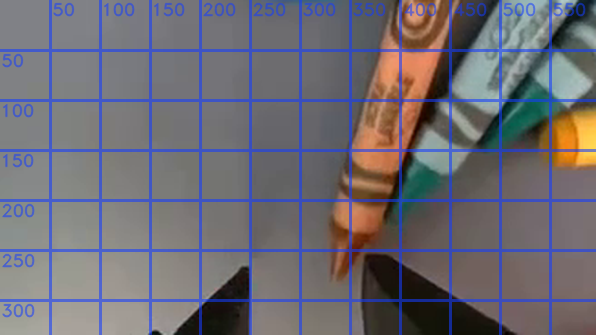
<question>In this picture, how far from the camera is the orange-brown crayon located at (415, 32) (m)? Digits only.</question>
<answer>0.082</answer>
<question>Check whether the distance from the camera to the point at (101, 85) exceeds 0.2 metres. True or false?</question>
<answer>False.</answer>
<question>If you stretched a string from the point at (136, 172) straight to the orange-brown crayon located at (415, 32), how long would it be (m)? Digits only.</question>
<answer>0.051</answer>
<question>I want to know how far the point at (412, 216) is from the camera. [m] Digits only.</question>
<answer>0.107</answer>
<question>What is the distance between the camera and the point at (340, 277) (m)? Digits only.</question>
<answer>0.111</answer>
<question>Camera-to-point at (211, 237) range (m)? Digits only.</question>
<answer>0.107</answer>
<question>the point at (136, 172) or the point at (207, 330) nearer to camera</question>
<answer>point at (207, 330)</answer>
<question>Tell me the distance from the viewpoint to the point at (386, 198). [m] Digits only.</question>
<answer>0.098</answer>
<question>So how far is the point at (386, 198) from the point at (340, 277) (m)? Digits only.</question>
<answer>0.021</answer>
